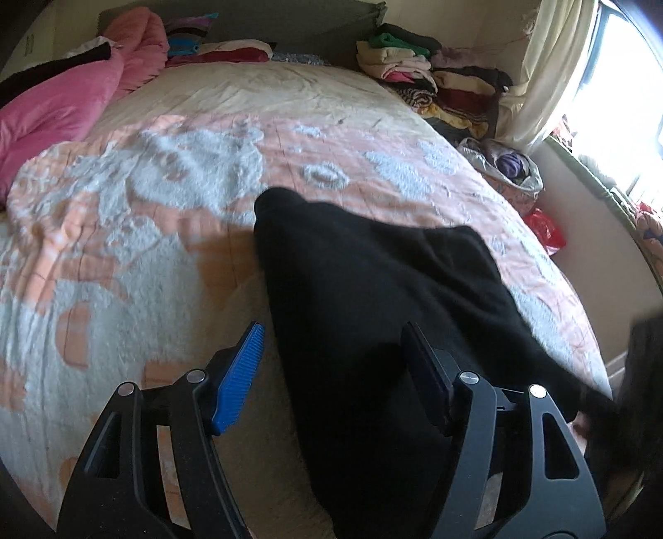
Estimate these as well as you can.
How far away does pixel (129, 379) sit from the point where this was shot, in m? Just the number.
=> 0.117
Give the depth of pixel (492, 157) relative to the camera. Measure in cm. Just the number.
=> 112.1
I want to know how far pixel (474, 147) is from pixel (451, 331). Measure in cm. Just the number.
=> 149.3
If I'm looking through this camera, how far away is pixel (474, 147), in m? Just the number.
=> 1.208
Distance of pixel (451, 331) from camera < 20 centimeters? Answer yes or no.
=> Yes
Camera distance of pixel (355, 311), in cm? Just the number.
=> 13.4
